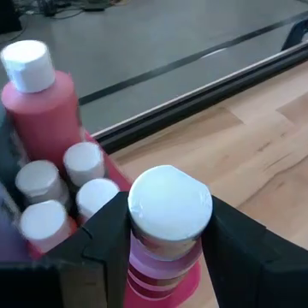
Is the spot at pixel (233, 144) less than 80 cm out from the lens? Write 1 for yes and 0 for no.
1
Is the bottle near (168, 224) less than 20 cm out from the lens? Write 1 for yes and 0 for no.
1
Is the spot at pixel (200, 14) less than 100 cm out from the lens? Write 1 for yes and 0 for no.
0
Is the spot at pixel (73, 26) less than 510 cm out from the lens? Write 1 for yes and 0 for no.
1
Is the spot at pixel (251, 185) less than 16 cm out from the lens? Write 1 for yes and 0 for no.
0
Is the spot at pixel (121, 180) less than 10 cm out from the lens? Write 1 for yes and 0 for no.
0
